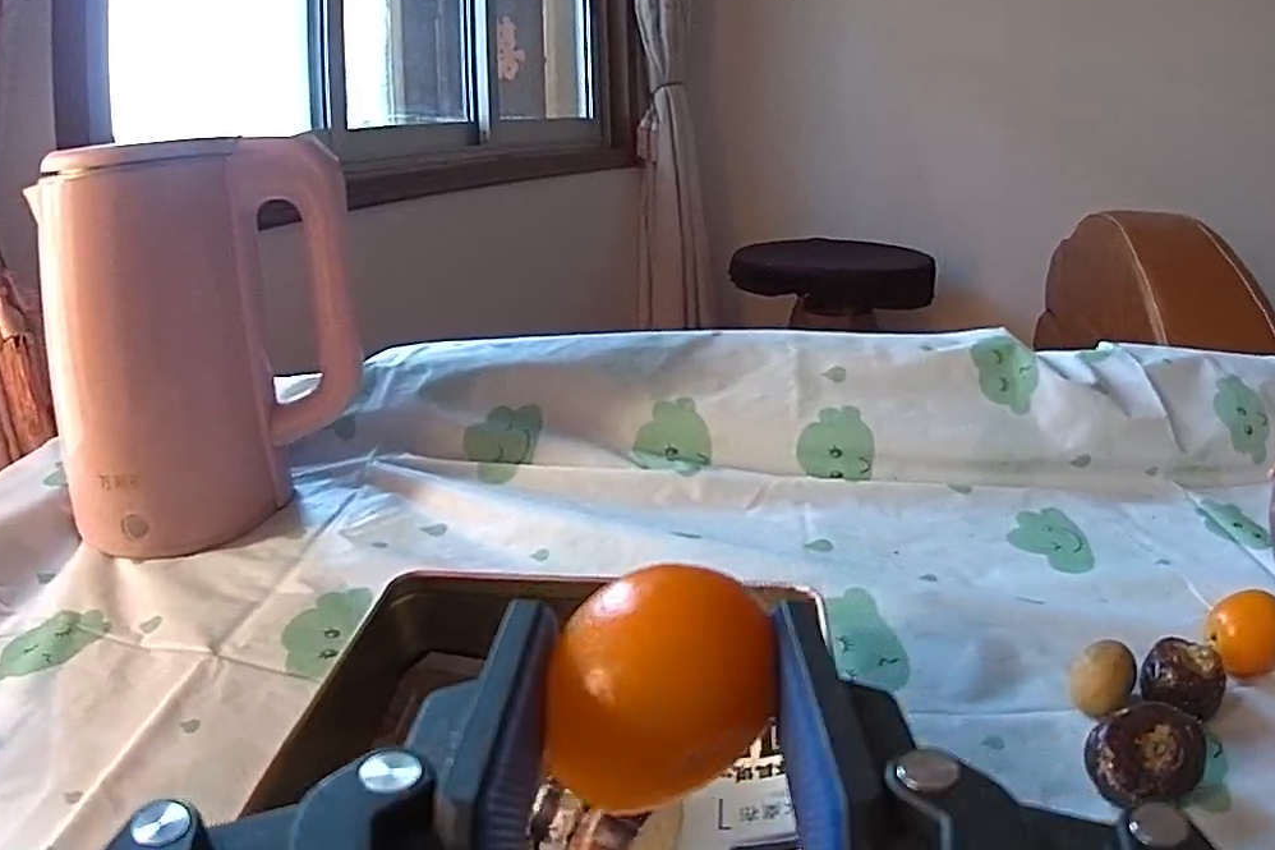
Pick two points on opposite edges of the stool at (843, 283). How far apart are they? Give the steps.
Actual span ≈ 56.7 cm
Endpoints: (732, 281), (934, 285)
Span in the image = √((934 - 732)² + (285 - 281)²) = 202 px
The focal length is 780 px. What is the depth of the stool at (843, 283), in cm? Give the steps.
Distance from the camera = focal length × actual span / span in the image = 780 × 56.7 / 202 = 218.9 cm
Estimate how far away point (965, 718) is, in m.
0.25
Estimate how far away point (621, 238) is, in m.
2.34
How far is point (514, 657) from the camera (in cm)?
10.0
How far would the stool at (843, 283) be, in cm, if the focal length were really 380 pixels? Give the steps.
Distance from the camera = focal length × actual span / span in the image = 380 × 56.7 / 202 = 106.7 cm
